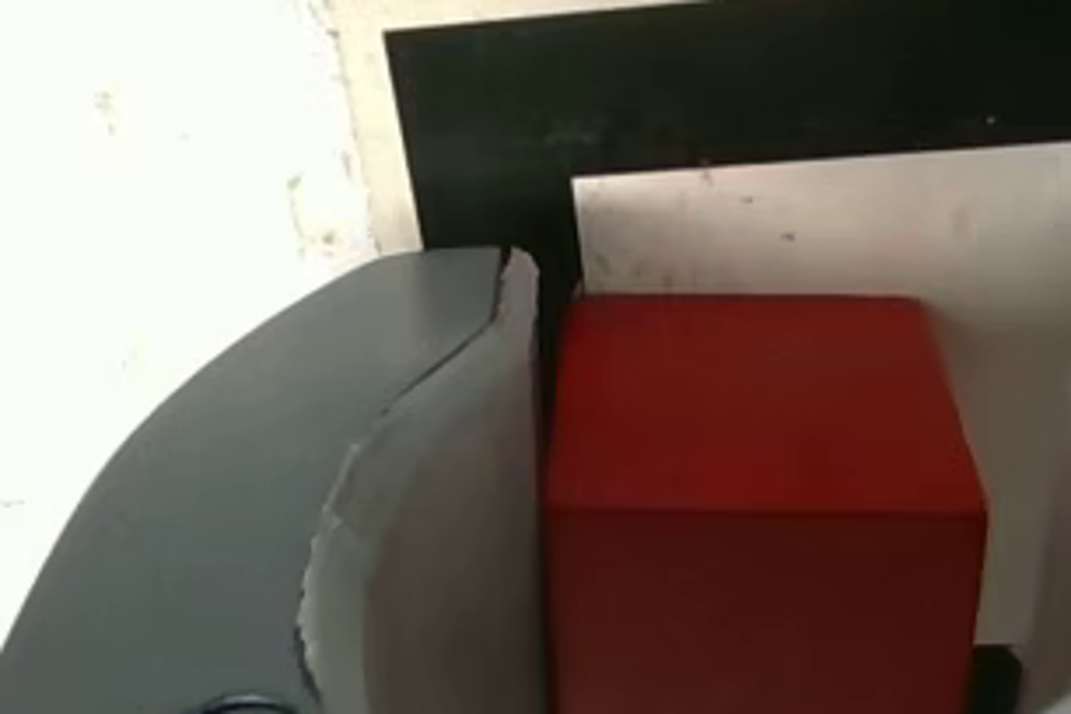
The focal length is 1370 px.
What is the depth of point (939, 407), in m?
0.13
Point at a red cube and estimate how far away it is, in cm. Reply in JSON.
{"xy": [757, 530], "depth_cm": 12.2}
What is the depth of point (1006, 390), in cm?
15.8
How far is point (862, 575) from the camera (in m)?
0.12
